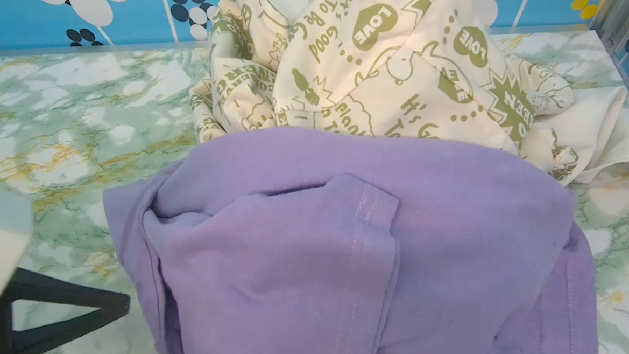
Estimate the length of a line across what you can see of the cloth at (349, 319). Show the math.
Physical size ≈ 33.8 cm
Edge pixels: (146, 319), (595, 319)
Size in pixels = 595 - 146 = 449 px
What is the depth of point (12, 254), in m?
0.130
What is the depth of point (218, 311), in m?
0.199
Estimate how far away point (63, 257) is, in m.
0.350
